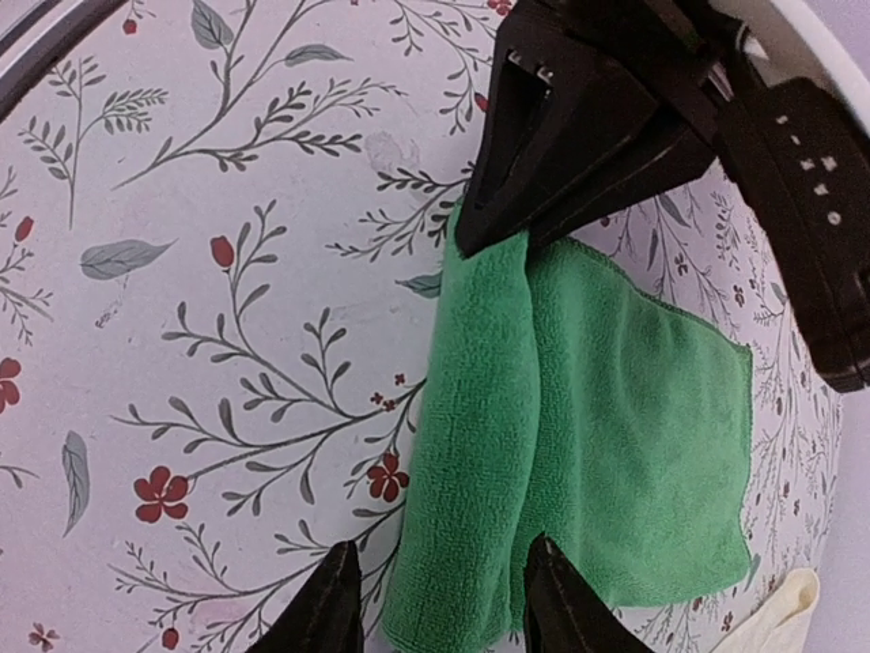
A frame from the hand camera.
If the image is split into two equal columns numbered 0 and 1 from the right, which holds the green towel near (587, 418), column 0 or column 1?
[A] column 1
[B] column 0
B
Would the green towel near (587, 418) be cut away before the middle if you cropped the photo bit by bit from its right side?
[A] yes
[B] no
A
